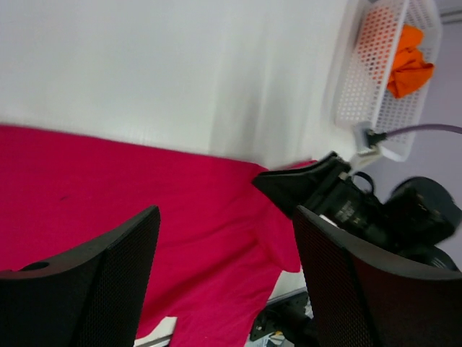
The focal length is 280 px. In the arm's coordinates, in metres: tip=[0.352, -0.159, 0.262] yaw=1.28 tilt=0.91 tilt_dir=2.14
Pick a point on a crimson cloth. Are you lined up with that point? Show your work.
Crimson cloth: pixel (71, 187)
Where the gripper would land if it went straight down: (92, 153)
Offset right in the image ≈ -0.026 m
Offset up in the image ≈ -0.037 m
Image right, in the arm's axes = (cos(yaw), sin(yaw)) = (cos(1.28), sin(1.28)) = (0.287, 0.958)
Image up, in the arm's axes = (-sin(yaw), cos(yaw)) = (-0.958, 0.287)
Move = offset right · image right + offset up · image up = -0.026 · (0.287, 0.958) + (-0.037) · (-0.958, 0.287) = (0.028, -0.036) m
Target = tip + move = (0.352, -0.159) + (0.028, -0.036) = (0.380, -0.195) m
Distance to move = √(0.028² + (-0.036)²) = 0.046 m
Lined up (within 0.02 m)? 0.046 ≥ 0.02, so no
